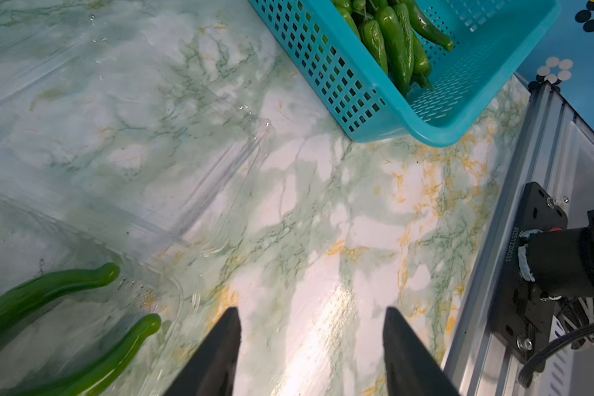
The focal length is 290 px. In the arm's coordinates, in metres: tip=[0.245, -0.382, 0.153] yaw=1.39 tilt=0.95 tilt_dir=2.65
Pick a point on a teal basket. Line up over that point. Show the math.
Teal basket: pixel (439, 139)
Spot straight below the gripper: (229, 308)
Gap right in the picture ~ 0.109 m
Gap up in the picture ~ 0.098 m
Picture right, in the arm's axes = (cos(yaw), sin(yaw)) = (cos(1.39), sin(1.39)) = (0.180, 0.984)
Picture up, in the arm's axes = (-sin(yaw), cos(yaw)) = (-0.984, 0.180)
Move = gap right * picture right + gap up * picture up = 0.109 * (0.180, 0.984) + 0.098 * (-0.984, 0.180) = (-0.077, 0.125) m
Goal = tip + move = (0.245, -0.382) + (-0.077, 0.125) = (0.168, -0.257) m
Distance to move = sqrt((-0.077)**2 + 0.125**2) = 0.147 m
Lined up before the move (within 0.02 m)? 0.147 >= 0.02, so no
